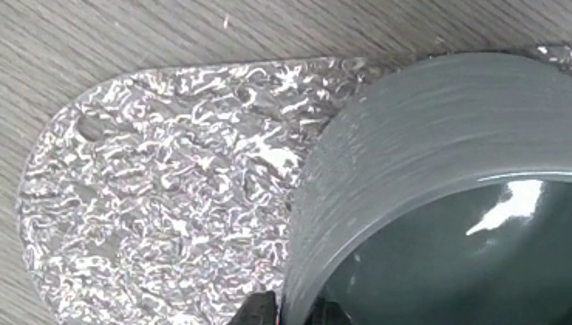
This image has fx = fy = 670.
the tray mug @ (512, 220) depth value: 7.4 inches
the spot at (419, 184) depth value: 4.7 inches
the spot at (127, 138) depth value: 8.4 inches
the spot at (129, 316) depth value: 9.2 inches
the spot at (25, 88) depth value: 8.5 inches
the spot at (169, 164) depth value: 8.4 inches
